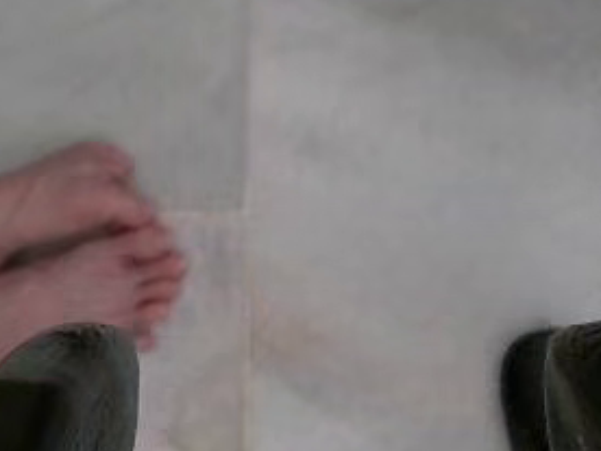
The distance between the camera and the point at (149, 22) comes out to 27 inches.
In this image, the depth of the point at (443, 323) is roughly 25 inches.
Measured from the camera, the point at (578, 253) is 25 inches away.
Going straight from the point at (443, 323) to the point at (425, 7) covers 9 inches.
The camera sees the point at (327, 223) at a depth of 26 inches.
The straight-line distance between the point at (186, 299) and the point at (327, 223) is 5 inches.
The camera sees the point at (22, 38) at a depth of 28 inches.
